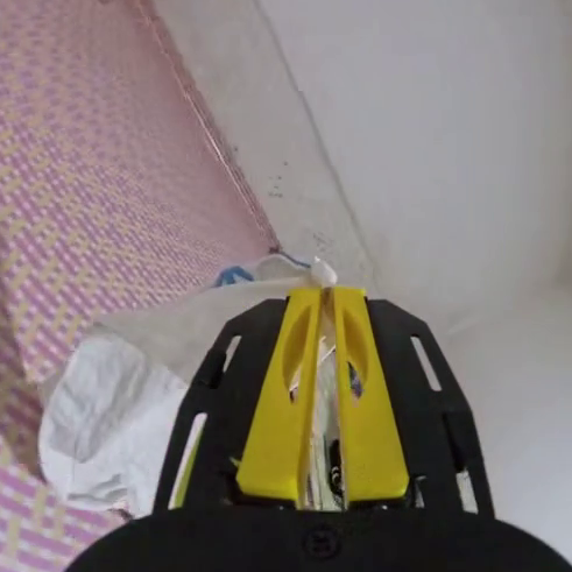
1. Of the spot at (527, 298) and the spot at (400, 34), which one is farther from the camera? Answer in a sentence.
The spot at (527, 298) is further away.
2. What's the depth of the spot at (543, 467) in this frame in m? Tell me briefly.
Close to 1.72 meters.
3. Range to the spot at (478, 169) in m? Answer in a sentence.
I'd say 1.89 meters.
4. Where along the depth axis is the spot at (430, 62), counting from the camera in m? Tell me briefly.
Somewhere near 1.48 meters.
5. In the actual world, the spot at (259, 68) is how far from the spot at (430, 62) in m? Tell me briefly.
Estimated: 0.96 meters.
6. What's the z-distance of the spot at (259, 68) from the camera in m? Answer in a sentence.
It's roughly 1.54 meters from the lens.
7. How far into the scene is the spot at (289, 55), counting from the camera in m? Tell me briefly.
1.50 meters.
